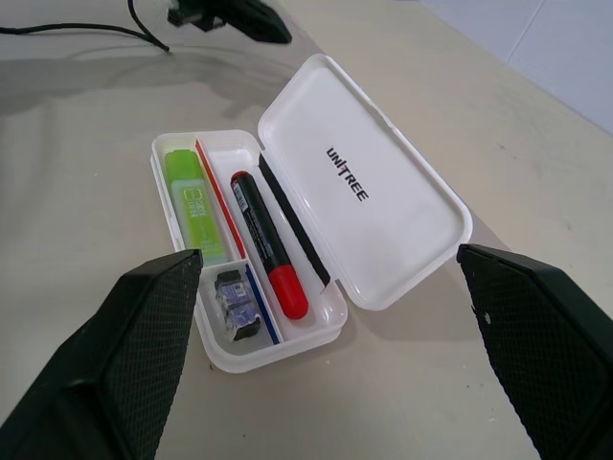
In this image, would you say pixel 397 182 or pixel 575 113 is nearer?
pixel 397 182

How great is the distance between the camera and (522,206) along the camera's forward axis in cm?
39.8

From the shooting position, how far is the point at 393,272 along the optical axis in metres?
0.229

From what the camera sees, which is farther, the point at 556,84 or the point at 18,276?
the point at 556,84

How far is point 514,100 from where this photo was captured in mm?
573

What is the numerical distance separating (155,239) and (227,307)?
8.3cm

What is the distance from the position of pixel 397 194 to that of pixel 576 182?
0.349 metres

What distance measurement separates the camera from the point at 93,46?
388mm

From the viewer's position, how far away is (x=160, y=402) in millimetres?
72

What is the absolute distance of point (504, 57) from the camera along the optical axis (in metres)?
0.655

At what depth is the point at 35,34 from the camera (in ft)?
1.236

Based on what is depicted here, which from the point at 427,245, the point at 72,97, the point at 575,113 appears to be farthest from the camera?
the point at 575,113

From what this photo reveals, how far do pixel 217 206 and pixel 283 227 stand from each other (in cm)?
5.3

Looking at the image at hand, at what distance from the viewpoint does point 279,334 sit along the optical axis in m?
0.227

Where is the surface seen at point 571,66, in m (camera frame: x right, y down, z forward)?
(0.414, -0.251, 0.570)

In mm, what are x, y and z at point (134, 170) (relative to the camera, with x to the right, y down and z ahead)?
(-134, -48, 302)

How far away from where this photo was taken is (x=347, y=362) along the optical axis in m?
0.239

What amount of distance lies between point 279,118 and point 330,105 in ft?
0.177

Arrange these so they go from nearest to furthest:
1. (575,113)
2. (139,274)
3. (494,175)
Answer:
(139,274)
(494,175)
(575,113)

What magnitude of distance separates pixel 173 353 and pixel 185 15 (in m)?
0.344

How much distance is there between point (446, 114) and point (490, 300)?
0.465 m

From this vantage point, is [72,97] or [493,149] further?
[493,149]

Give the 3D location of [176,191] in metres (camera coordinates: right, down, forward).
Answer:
(-0.093, -0.029, 0.280)
